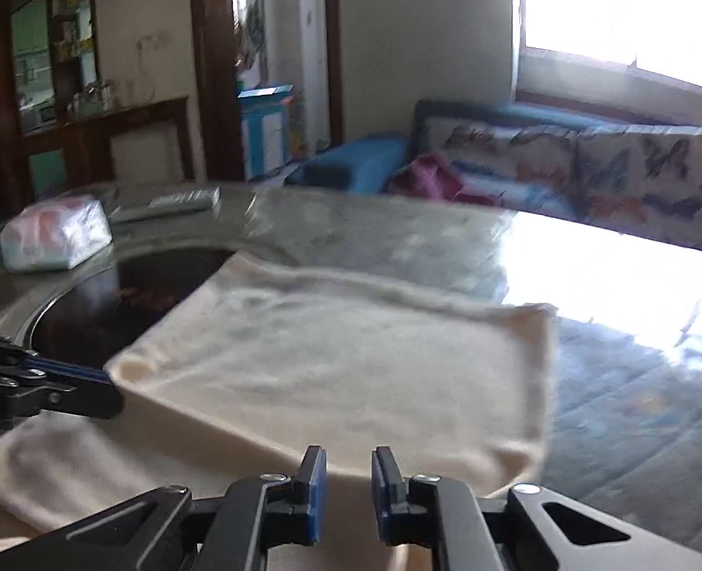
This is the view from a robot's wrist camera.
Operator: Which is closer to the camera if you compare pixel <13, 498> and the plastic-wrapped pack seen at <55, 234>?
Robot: I'd say pixel <13, 498>.
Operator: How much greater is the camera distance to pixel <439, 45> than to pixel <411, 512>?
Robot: Roughly 1710 millimeters.
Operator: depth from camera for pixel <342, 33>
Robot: Close to 1920 millimeters.
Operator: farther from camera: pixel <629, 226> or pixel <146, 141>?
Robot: Pixel <146, 141>, by depth.
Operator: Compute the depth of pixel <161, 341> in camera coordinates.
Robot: Looks like 308 millimeters.
